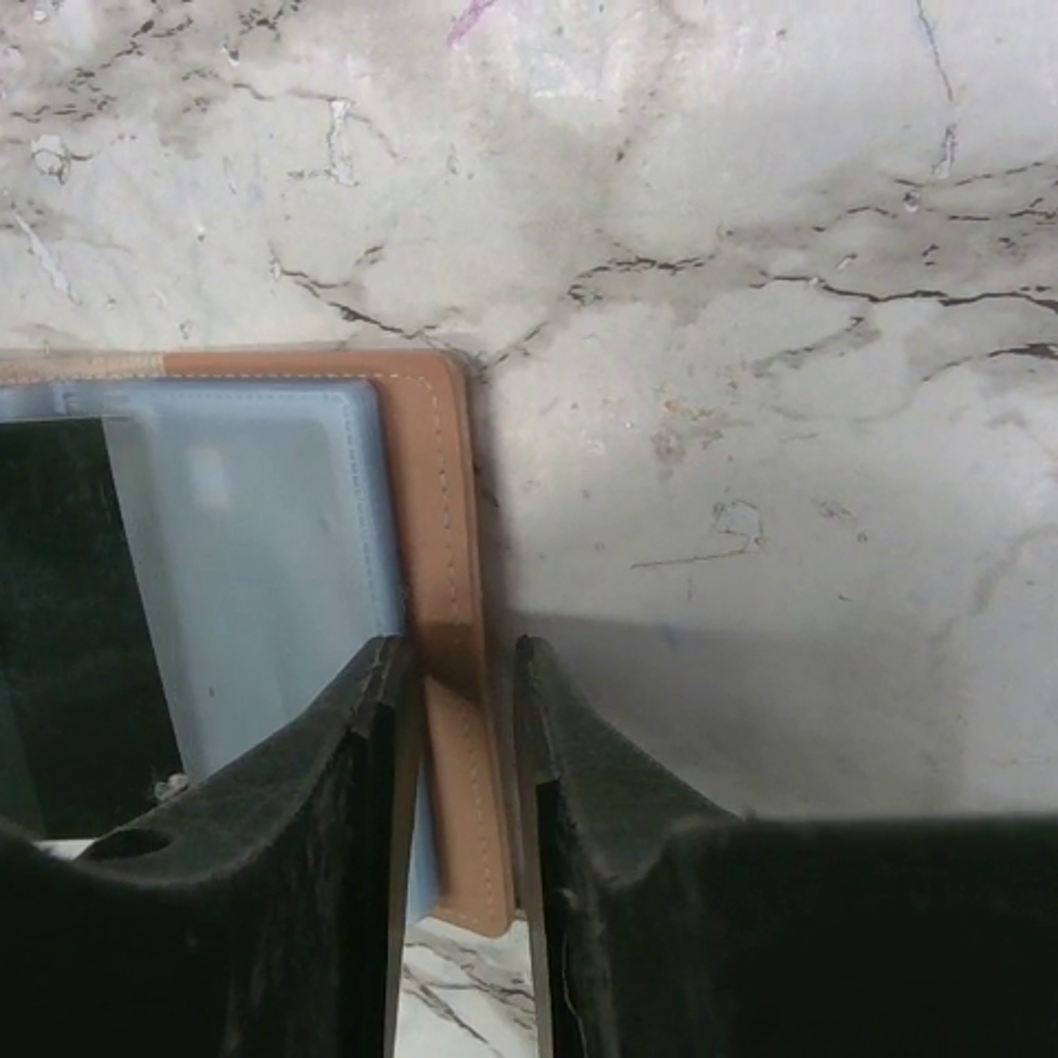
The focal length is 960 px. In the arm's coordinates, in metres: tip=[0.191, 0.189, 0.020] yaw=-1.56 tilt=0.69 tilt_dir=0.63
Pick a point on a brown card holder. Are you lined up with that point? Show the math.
Brown card holder: pixel (417, 380)
Going straight down, the gripper lands at: (472, 648)
Offset right in the picture ≈ -0.009 m
Offset up in the picture ≈ 0.042 m
Picture right, in the arm's axes = (cos(yaw), sin(yaw)) = (cos(-1.56), sin(-1.56)) = (0.011, -1.000)
Picture up, in the arm's axes = (-sin(yaw), cos(yaw)) = (1.000, 0.011)
Move = offset right * picture right + offset up * picture up = -0.009 * (0.011, -1.000) + 0.042 * (1.000, 0.011) = (0.042, 0.009) m
Target = tip + move = (0.191, 0.189) + (0.042, 0.009) = (0.233, 0.198) m
Distance to move = sqrt(0.042^2 + 0.009^2) = 0.043 m
Lined up (within 0.02 m)? 0.043 >= 0.02, so no
